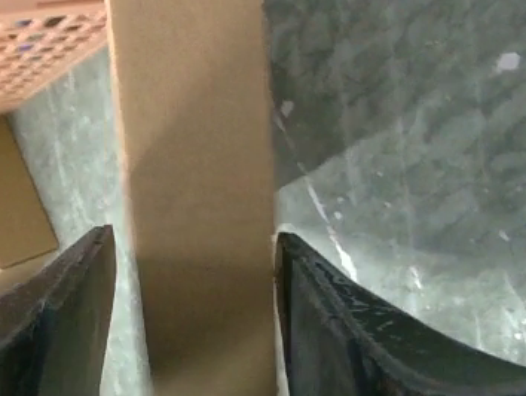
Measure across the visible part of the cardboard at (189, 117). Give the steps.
Actual size ≈ 3.2 cm
Edges: (118, 122), (269, 112)
Size in pixels = √((269 - 118)² + (122 - 112)²) = 151 px
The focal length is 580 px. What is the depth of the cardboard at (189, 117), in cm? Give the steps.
Distance from the camera = focal length × actual size / size in pixels = 580 × 3.2 / 151 = 12.3 cm
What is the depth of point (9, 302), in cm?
9.4
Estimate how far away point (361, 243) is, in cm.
28.5
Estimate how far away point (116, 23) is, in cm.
12.0
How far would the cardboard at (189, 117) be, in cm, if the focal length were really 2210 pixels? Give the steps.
Distance from the camera = focal length × actual size / size in pixels = 2210 × 3.2 / 151 = 46.8 cm
